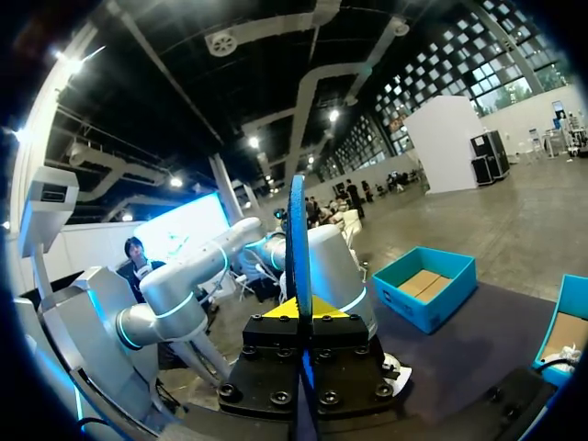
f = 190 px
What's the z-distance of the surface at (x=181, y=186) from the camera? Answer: About 533.5 cm
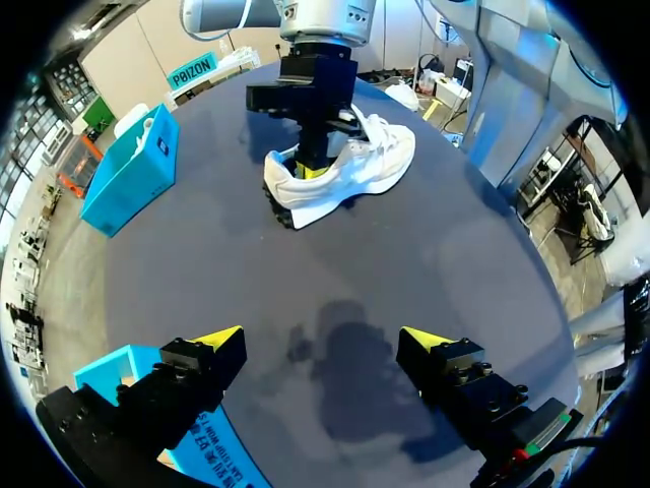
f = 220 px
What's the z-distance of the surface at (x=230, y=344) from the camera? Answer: About 9.0 cm
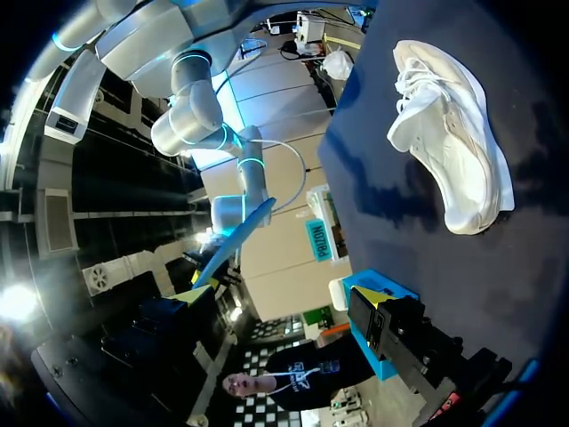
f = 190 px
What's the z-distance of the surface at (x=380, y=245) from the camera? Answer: About 58.9 cm
